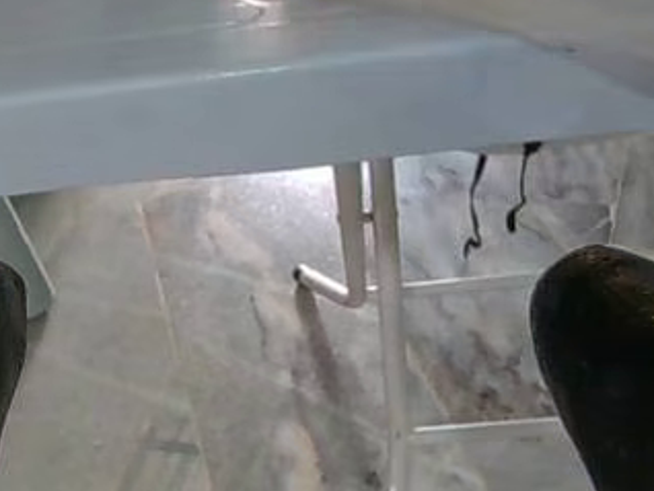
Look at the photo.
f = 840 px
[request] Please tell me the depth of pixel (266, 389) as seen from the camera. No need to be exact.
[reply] around 1145mm
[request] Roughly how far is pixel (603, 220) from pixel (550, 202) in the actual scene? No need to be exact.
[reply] around 88mm
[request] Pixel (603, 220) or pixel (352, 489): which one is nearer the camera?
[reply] pixel (352, 489)
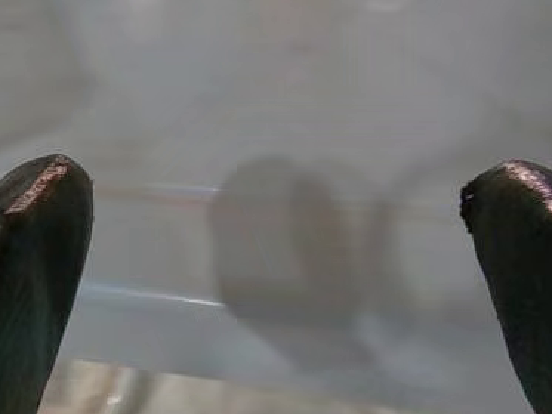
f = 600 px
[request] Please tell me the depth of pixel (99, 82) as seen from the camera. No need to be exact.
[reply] around 195mm
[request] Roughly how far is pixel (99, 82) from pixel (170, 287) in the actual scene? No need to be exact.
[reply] around 89mm
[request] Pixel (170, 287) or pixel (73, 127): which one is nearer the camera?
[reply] pixel (170, 287)
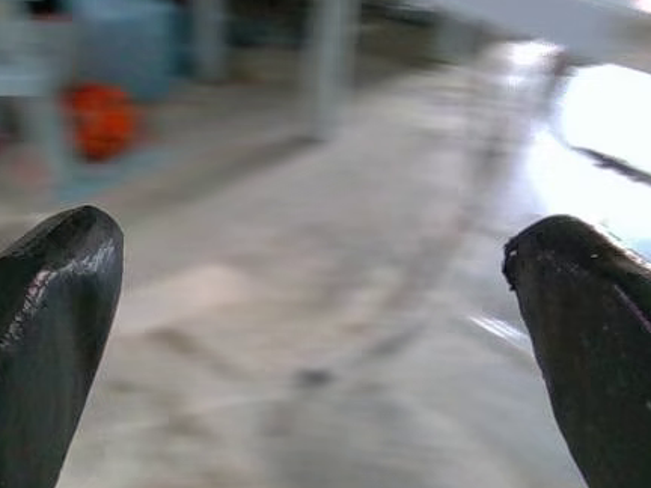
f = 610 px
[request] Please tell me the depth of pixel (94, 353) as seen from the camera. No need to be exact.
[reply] around 89mm
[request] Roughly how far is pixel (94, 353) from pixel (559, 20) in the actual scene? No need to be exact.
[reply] around 446mm
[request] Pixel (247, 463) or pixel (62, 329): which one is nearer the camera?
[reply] pixel (62, 329)
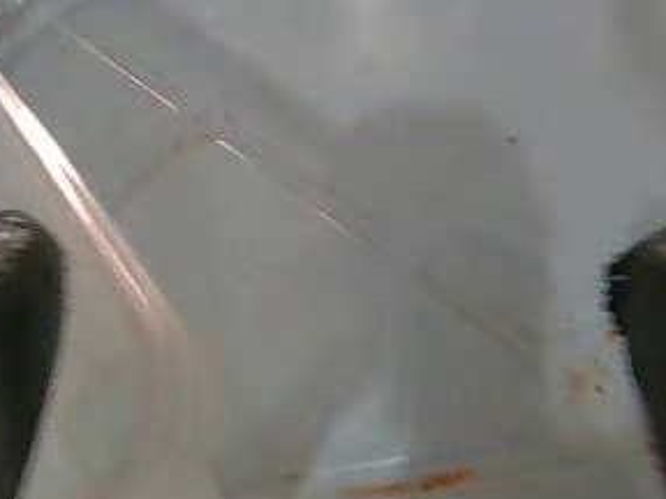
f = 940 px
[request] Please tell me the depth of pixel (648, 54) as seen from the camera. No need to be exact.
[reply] around 162mm
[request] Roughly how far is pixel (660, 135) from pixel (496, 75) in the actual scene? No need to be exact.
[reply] around 35mm
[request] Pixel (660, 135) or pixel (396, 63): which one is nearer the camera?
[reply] pixel (660, 135)
